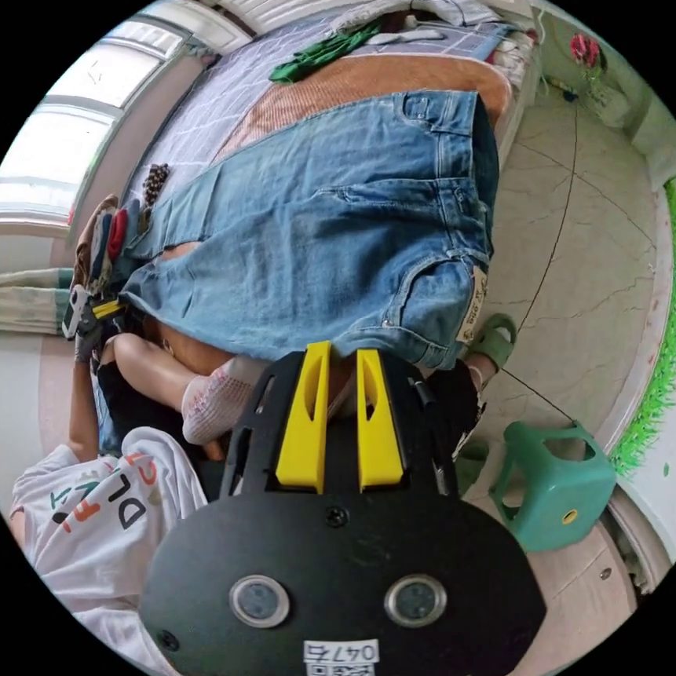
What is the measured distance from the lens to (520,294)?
0.634 m

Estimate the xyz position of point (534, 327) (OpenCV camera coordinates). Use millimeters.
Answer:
(726, -49, 617)

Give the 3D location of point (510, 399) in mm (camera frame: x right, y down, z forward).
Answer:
(660, 231, 662)

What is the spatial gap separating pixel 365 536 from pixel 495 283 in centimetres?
89.1

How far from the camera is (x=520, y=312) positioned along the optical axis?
639mm

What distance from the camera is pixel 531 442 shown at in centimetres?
52.9

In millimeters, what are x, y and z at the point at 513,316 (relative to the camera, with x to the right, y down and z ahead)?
(642, -85, 651)

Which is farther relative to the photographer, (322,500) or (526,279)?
(526,279)

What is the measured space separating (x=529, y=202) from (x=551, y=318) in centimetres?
47.7

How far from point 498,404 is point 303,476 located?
0.908 metres

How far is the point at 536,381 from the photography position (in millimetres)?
617

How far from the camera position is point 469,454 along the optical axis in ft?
2.250

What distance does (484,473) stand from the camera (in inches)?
27.52

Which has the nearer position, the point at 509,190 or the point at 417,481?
the point at 417,481

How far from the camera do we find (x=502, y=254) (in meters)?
0.652

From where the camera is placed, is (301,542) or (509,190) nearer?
(301,542)

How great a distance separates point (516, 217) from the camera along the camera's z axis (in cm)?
61.0

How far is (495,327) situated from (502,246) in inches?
12.66

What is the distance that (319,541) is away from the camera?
0.038 meters

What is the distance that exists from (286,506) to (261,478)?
1.6cm

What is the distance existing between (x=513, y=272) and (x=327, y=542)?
93.5cm
